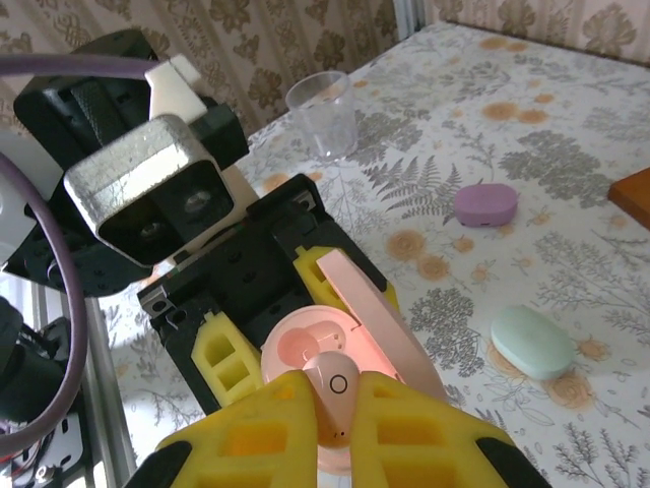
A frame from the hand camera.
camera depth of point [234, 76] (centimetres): 66.1
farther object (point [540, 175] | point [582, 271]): point [540, 175]
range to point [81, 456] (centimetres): 35.4
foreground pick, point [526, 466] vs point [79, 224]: point [526, 466]
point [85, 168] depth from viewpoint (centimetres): 11.7
